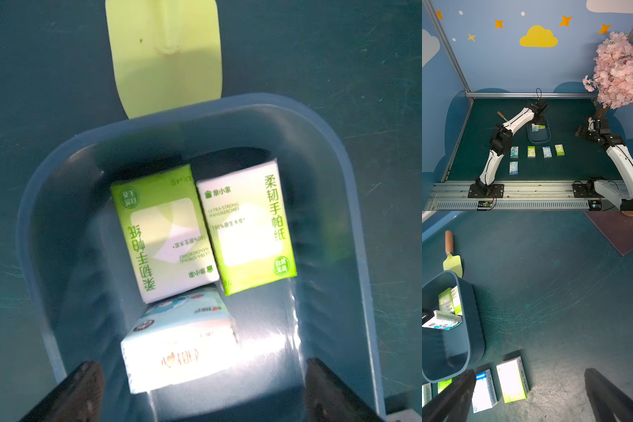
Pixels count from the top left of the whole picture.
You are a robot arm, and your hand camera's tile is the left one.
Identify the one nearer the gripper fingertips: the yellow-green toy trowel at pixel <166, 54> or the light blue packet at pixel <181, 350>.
the light blue packet
